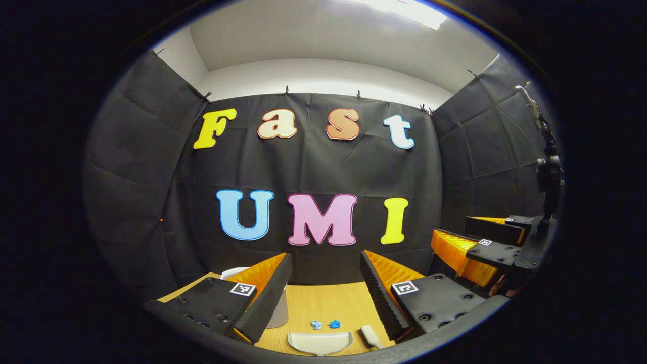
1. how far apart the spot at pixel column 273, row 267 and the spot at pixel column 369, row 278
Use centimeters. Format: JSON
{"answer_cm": 7.4}
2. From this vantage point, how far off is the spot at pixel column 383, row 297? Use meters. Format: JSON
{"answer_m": 0.061}
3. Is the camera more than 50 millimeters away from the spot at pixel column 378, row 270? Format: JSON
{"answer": true}
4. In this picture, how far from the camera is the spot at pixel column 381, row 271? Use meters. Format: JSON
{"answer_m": 0.092}
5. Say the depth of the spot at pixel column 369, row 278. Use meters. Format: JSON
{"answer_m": 0.096}
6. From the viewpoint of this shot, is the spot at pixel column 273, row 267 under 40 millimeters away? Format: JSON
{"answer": false}
